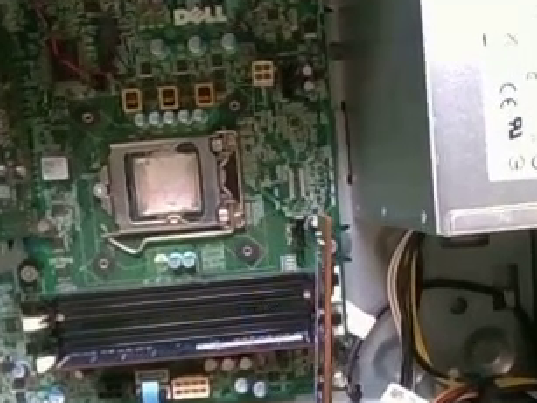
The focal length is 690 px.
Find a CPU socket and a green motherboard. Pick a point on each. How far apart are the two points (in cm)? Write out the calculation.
CPU socket: pixel (174, 186), depth: about 35.3 cm
Green motherboard: pixel (158, 91), depth: about 35.1 cm
Offset in the image plane: about 4.8 cm
Depth offset = 35.3 - 35.1 = 0.2 cm
Distance = sqrt(offset in the image plane^2 + depth offset^2) = sqrt(4.8^2 + 0.2^2) = 4.8 cm
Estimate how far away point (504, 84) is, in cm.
22.0
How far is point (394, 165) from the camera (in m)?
0.27
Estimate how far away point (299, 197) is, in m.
0.36
